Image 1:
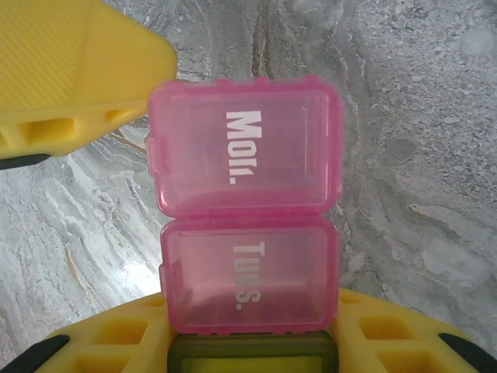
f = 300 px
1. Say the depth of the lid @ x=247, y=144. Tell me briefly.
Approximately 61 millimeters.
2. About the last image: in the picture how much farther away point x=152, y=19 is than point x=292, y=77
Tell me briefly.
23 millimeters behind.
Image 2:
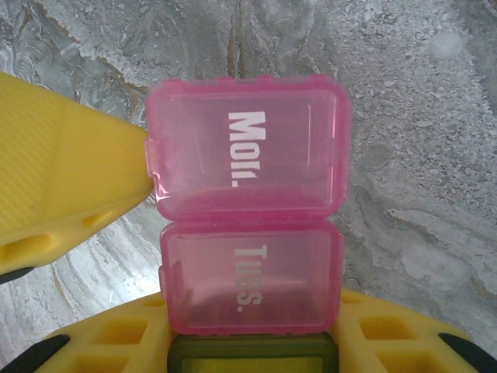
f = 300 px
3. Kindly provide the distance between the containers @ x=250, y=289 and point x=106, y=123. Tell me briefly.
About 48 millimeters apart.
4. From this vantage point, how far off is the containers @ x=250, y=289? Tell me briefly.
66 millimeters.
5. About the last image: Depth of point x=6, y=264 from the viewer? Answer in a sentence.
Point x=6, y=264 sits about 60 millimeters away.
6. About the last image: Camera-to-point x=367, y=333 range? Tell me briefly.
About 71 millimeters.
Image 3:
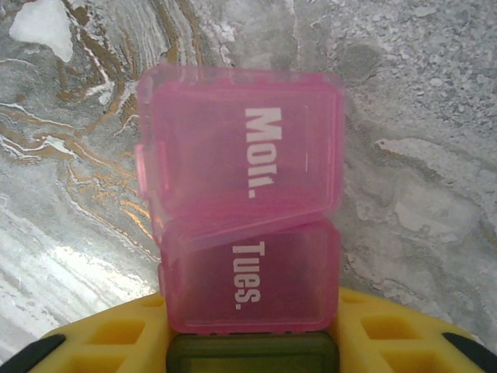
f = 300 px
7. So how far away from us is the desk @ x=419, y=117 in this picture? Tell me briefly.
Looks like 90 millimeters.
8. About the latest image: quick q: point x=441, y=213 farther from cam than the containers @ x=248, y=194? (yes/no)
yes
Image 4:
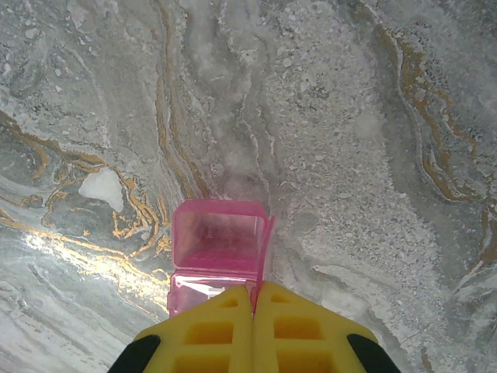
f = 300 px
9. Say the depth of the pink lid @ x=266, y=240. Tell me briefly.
About 146 millimeters from the camera.
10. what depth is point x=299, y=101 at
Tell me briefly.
Around 140 millimeters.
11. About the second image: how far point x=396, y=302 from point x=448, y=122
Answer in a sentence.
It's about 78 millimeters.
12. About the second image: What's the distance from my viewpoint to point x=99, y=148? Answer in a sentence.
I'd say 64 millimeters.
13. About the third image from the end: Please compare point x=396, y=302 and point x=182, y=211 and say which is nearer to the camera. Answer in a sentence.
Point x=182, y=211 is nearer the lens.
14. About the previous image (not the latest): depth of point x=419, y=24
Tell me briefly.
88 millimeters or so.
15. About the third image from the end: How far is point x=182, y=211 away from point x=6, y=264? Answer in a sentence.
That's roughly 36 millimeters.
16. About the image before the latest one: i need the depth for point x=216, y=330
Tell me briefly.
Depth: 69 millimeters.
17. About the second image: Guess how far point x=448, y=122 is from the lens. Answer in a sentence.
Its depth is about 125 millimeters.
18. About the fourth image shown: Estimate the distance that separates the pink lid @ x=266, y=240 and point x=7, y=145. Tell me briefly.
Somewhere around 126 millimeters.
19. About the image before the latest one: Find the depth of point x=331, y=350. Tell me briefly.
Roughly 69 millimeters.
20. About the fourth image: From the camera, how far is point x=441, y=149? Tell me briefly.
Maybe 147 millimeters.
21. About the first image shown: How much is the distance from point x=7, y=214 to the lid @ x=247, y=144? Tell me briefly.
Looks like 194 millimeters.
